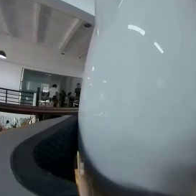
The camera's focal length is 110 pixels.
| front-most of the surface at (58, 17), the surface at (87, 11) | the surface at (87, 11) |
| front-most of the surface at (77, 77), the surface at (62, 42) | the surface at (62, 42) |
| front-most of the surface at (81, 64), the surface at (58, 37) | the surface at (58, 37) |
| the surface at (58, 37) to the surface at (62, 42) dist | 0.45 m |
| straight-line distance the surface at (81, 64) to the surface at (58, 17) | 3.53 m |
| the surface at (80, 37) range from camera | 4.68 m |
